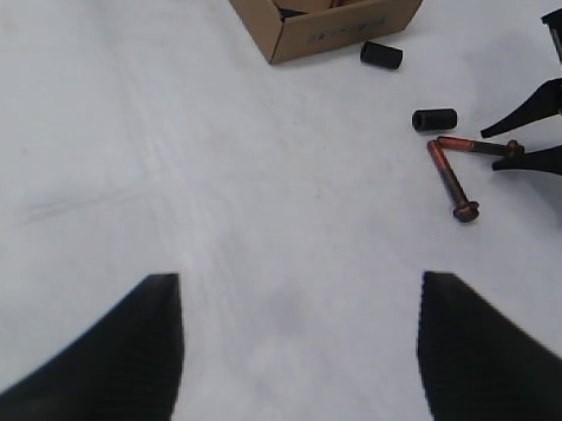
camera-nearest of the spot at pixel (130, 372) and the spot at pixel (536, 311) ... the spot at pixel (130, 372)
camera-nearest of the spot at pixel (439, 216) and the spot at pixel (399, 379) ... the spot at pixel (399, 379)
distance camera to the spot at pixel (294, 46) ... 0.46 m
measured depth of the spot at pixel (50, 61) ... 0.42 m
